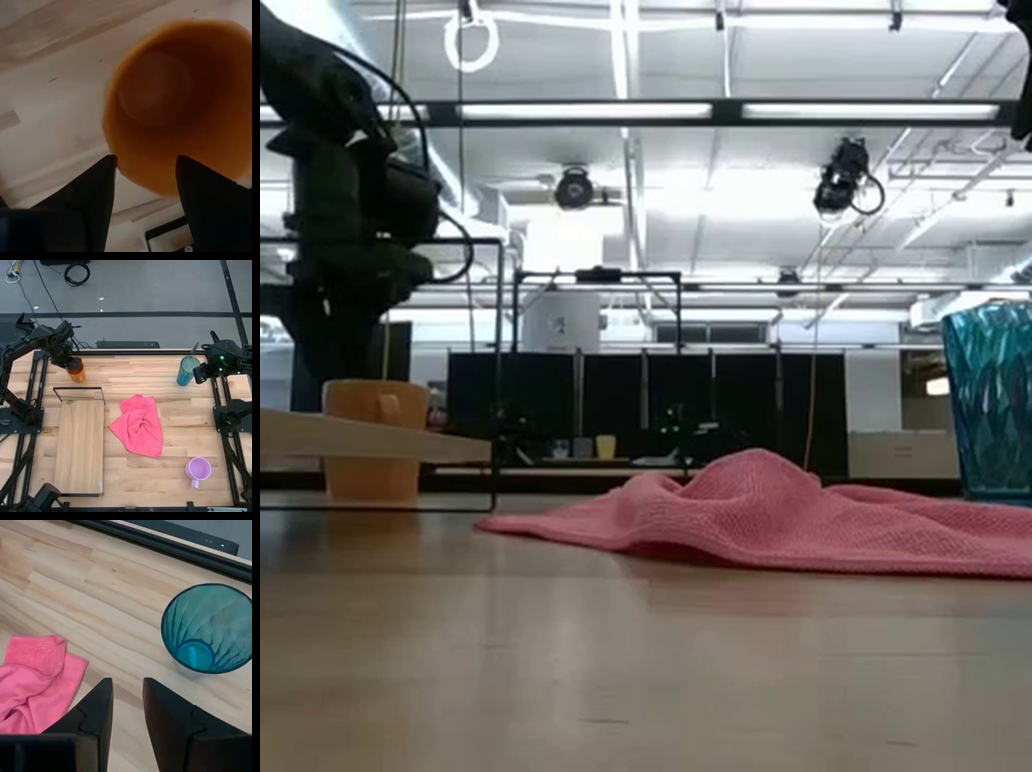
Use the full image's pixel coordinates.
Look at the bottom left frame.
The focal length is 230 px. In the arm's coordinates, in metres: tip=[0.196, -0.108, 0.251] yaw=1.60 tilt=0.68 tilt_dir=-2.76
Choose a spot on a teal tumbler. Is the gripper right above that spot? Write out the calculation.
Teal tumbler: at (211, 628)
Going straight down, the gripper lands at: (162, 704)
Gap right in the picture ≈ 0.076 m
Gap up in the picture ≈ 0.100 m
Picture right, in the arm's axes = (cos(yaw), sin(yaw)) = (cos(1.60), sin(1.60)) = (-0.029, 1.000)
Picture up, in the arm's axes = (-sin(yaw), cos(yaw)) = (-1.000, -0.029)
Move = gap right × picture right + gap up × picture up = 0.076 × (-0.029, 1.000) + 0.100 × (-1.000, -0.029) = (-0.102, 0.073) m
Goal = tip + move = (0.196, -0.108) + (-0.102, 0.073) = (0.094, -0.035) m
Distance to move = √((-0.102)² + 0.073²) = 0.125 m
Lined up (within 0.02 m)? 0.125 ≥ 0.02, so no
